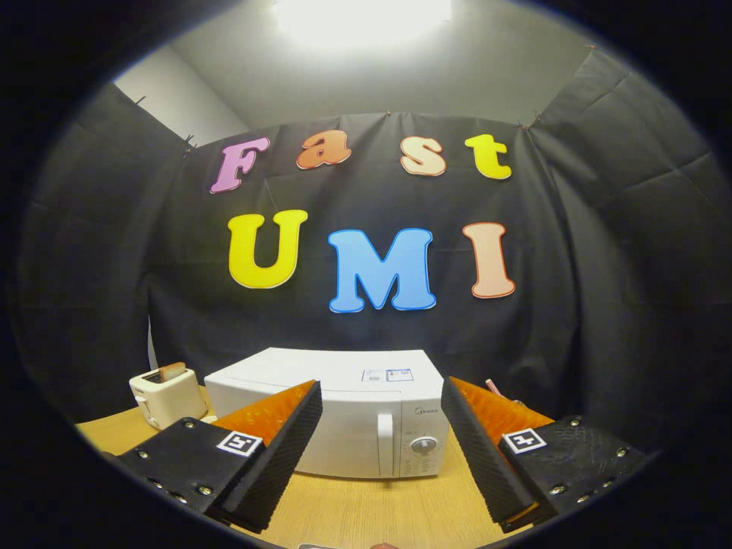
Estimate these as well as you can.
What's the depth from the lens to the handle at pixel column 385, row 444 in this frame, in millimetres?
258
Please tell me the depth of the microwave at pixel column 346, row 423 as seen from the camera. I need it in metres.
0.283
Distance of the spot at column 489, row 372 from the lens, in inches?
26.9
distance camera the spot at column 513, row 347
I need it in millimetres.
685
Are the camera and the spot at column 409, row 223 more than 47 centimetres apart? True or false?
true
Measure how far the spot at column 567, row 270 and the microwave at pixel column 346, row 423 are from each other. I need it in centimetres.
81.0
